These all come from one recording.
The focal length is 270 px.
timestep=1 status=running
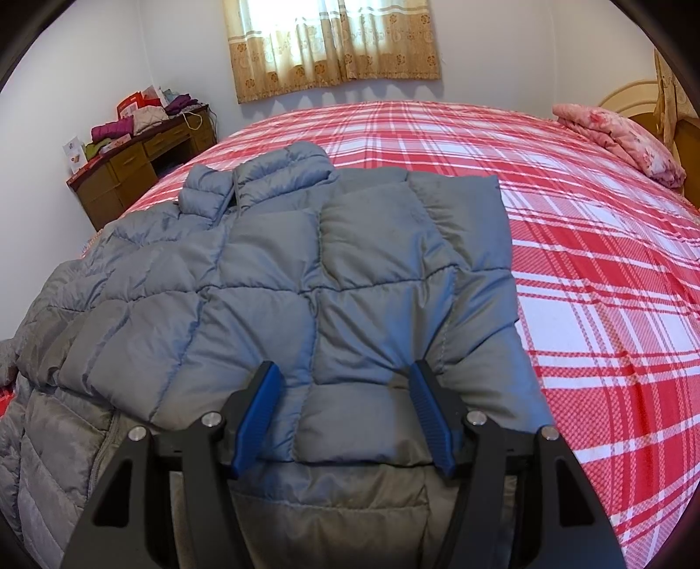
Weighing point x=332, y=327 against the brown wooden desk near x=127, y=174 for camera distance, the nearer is point x=332, y=327.
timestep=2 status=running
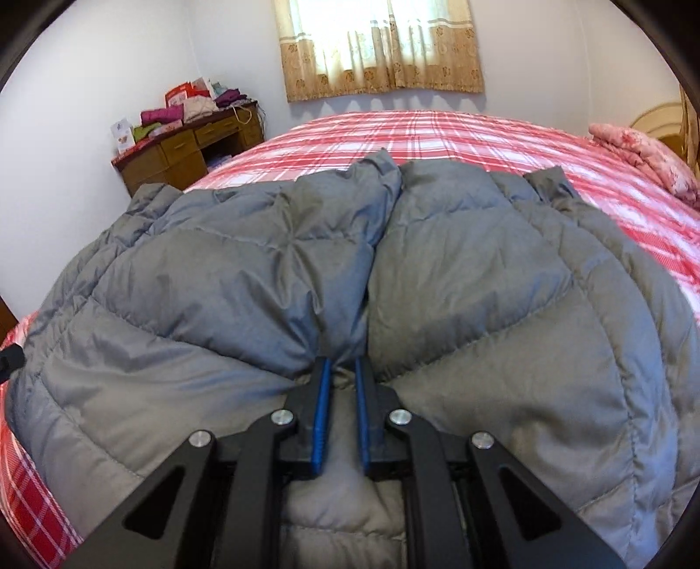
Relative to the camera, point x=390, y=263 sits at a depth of one hundred twenty-four millimetres.
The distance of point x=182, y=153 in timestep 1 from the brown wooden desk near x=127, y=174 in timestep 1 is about six hundred fifty millimetres.
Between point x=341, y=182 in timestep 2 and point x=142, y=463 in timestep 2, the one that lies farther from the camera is point x=341, y=182 in timestep 2.
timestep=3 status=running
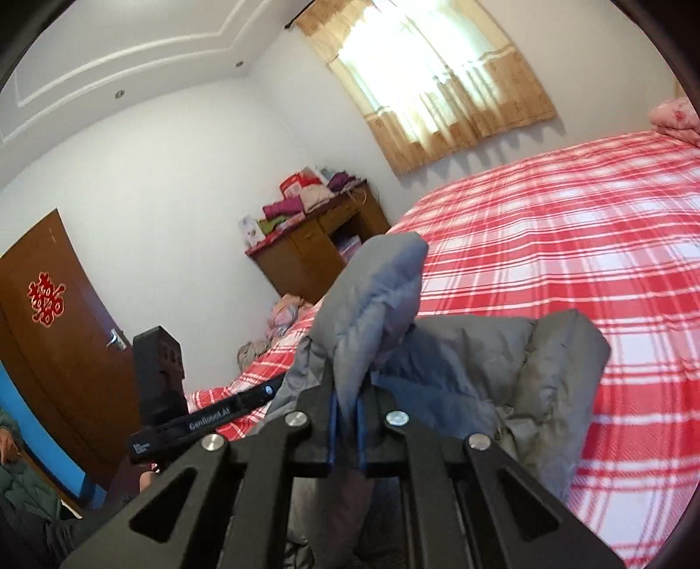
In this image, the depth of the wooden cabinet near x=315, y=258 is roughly one thousand eight hundred thirteen millimetres.
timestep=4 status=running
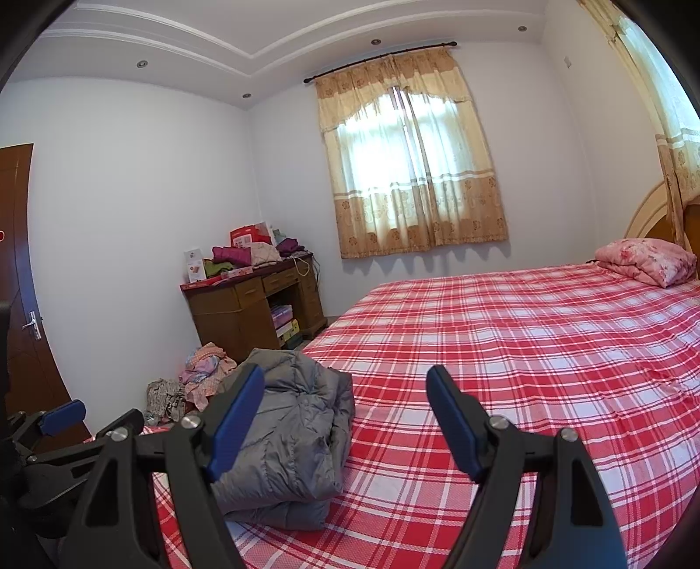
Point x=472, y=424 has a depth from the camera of eighty-two millimetres.
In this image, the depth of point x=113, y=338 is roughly one thousand two hundred twenty-five millimetres.
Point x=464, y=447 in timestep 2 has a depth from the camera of sixty-five millimetres.
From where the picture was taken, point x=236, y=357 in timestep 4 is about one thousand seven hundred forty-seven millimetres away.
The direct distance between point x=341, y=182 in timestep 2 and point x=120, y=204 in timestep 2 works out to one thousand nine hundred fifty-six millimetres.
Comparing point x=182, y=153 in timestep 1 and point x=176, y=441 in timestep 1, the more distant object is point x=182, y=153 in timestep 1.
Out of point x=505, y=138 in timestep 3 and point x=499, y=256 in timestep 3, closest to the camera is point x=499, y=256 in timestep 3.
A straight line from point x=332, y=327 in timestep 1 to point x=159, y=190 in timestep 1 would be five hundred sixty-one millimetres long.
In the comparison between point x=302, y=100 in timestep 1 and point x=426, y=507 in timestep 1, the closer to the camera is point x=426, y=507 in timestep 1.
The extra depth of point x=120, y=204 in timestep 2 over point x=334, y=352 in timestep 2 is one thousand one hundred sixty-three millimetres.
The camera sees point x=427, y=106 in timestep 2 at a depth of one thousand four hundred eighty-four millimetres.
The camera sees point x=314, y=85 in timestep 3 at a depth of one thousand eight hundred eighty-four millimetres.
